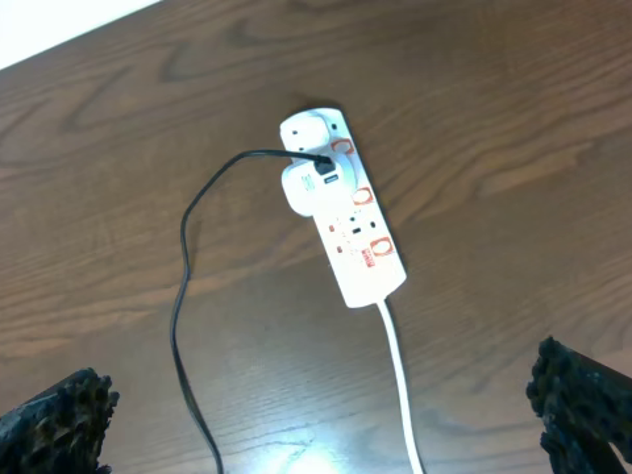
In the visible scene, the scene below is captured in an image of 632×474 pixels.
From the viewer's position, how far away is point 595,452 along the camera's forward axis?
7.3 centimetres

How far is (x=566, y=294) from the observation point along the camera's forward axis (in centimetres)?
42.4

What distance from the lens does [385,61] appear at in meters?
0.467

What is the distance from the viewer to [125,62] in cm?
50.0

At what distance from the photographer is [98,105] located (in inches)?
19.61

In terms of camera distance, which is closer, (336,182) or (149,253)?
(336,182)

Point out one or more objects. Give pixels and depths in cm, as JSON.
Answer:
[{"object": "socket", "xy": [340, 216], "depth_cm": 42.7}]

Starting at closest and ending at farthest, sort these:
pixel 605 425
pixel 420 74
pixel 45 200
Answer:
pixel 605 425 < pixel 420 74 < pixel 45 200

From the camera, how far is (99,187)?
0.487 metres

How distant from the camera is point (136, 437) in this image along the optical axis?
453 millimetres

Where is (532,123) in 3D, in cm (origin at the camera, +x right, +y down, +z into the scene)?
(22.3, -11.8, 44.5)

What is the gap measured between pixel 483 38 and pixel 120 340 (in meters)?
0.513

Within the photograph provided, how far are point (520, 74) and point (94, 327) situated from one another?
1.767ft

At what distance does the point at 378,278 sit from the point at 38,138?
43.5 centimetres

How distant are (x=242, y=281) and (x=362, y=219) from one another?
0.473 ft

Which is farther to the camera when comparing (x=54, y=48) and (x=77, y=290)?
(x=54, y=48)

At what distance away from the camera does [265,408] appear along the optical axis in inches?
17.42

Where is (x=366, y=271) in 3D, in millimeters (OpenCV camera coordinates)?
(49, 34, 421)
